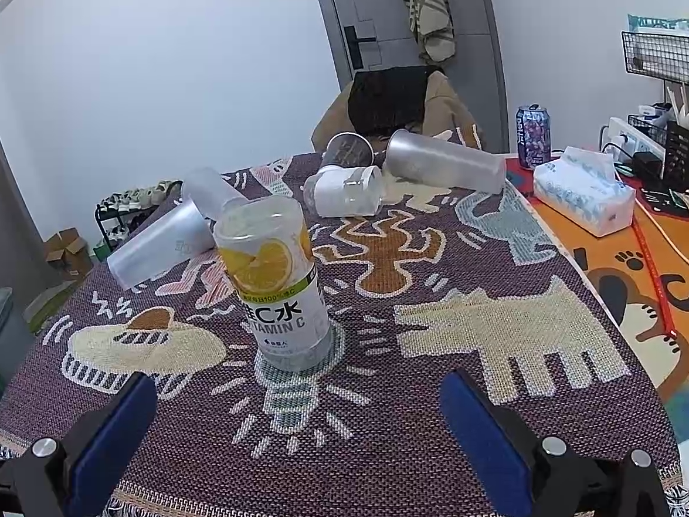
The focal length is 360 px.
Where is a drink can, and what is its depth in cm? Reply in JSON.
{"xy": [533, 124], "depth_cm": 48.3}
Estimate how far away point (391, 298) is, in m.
0.34
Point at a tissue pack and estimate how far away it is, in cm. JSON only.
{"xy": [579, 185], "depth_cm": 35.0}
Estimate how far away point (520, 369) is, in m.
0.23
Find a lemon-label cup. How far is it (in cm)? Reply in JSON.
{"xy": [262, 240], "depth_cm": 22.4}
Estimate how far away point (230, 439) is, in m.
0.25
